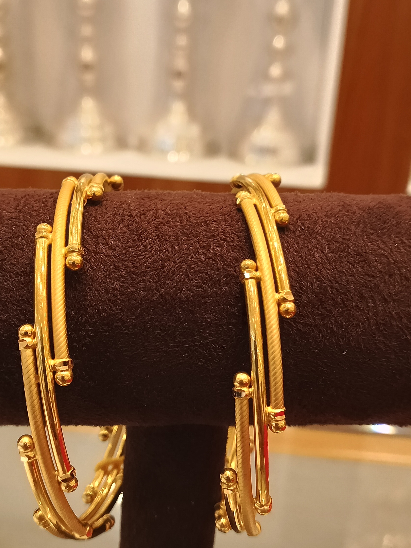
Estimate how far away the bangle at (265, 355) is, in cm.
12.0
